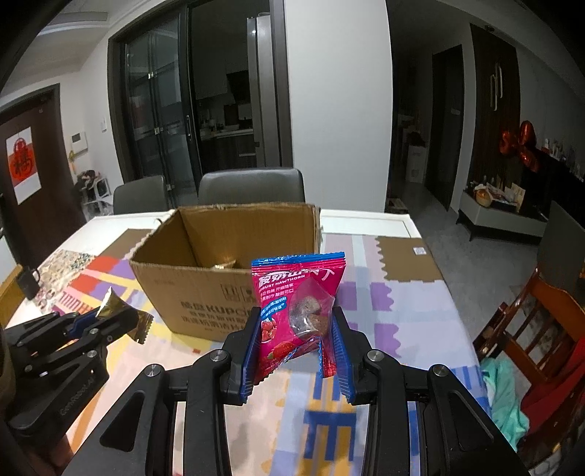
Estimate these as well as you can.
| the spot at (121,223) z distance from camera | 71.3 centimeters. |
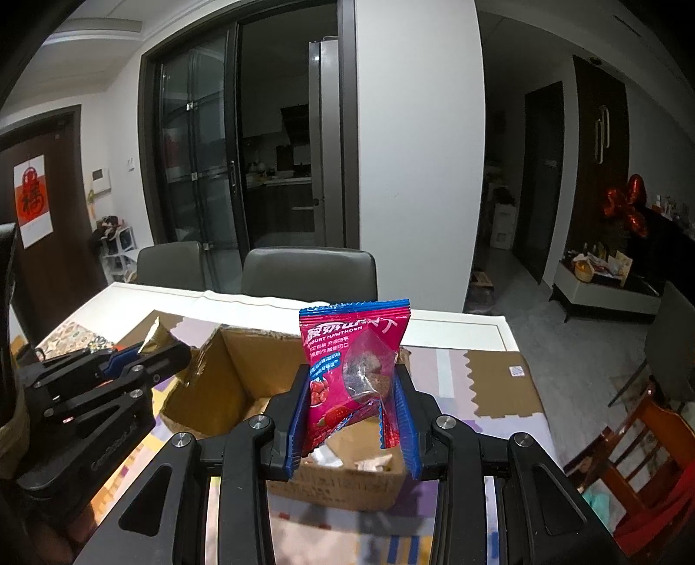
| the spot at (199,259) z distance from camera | 81.2 centimeters. |
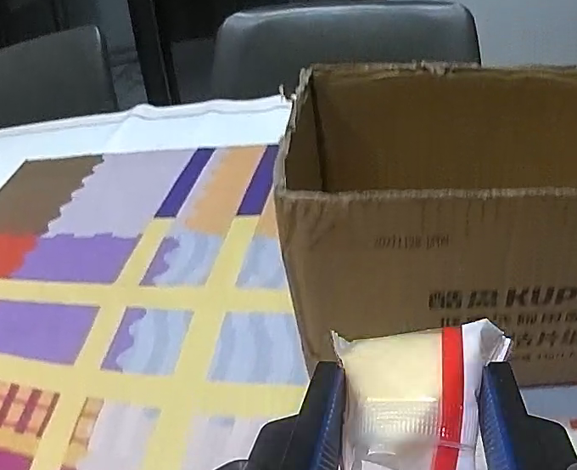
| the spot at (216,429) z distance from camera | 30.5 centimeters. |
